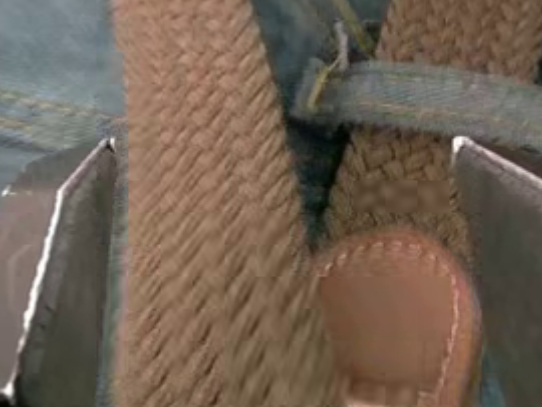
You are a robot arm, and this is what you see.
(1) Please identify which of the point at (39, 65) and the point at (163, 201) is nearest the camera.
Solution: The point at (163, 201).
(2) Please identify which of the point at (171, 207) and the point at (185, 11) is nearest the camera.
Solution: The point at (171, 207).
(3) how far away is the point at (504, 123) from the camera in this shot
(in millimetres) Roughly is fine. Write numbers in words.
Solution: One hundred thirty-seven millimetres.
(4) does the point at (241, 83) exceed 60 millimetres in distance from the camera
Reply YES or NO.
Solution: YES.
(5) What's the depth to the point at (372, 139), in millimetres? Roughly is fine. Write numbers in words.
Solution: One hundred forty-two millimetres.
